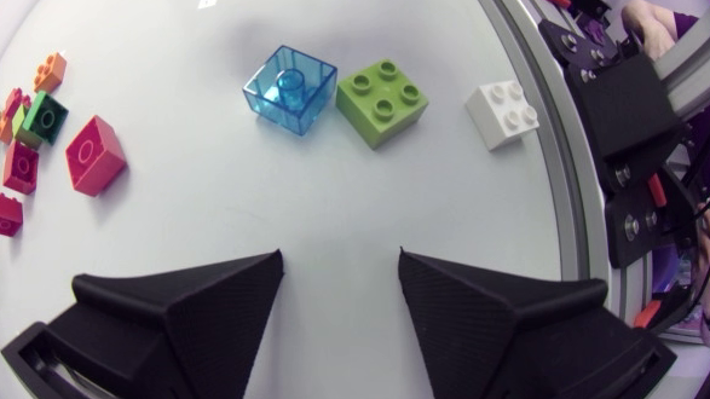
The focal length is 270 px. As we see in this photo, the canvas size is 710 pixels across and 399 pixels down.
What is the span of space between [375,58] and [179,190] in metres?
0.130

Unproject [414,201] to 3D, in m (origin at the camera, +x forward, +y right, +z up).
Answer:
(0.128, 0.028, -0.001)

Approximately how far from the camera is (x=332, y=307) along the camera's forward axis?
0.372ft

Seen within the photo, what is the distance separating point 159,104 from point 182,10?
94 millimetres

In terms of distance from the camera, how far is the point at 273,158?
125 millimetres

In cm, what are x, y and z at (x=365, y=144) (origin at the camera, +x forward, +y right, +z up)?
(13.2, 0.5, 2.7)

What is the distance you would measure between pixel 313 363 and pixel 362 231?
0.065m

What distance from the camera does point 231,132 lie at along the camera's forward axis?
125 mm

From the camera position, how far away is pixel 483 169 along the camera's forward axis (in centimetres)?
13.7

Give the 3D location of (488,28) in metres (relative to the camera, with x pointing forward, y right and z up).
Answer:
(0.168, 0.108, 0.133)

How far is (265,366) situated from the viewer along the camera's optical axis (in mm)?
103

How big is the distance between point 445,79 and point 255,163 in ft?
0.390

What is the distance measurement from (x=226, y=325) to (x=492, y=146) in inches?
5.74

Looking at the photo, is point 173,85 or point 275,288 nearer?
point 275,288

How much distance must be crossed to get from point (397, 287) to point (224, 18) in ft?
0.646

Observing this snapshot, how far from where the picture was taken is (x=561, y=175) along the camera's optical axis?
13.0cm

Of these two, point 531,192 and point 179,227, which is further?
point 531,192

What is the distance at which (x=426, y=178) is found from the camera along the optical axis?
13.2 centimetres

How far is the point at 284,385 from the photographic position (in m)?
0.102

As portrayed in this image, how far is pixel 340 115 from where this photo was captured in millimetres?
134

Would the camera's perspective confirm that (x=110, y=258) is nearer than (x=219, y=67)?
Yes
